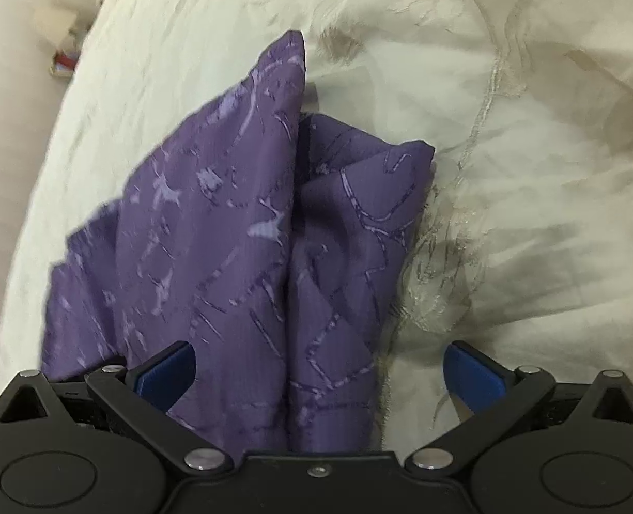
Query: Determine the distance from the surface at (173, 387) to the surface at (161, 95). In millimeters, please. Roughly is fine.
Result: 367
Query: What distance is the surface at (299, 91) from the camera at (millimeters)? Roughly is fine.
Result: 171
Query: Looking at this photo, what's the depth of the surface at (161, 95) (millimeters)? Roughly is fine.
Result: 376
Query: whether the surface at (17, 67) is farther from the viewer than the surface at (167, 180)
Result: Yep.
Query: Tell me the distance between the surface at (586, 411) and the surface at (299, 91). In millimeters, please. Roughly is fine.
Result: 169
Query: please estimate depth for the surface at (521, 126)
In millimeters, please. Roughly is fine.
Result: 128
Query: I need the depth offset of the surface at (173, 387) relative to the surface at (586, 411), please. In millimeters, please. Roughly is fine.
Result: 49
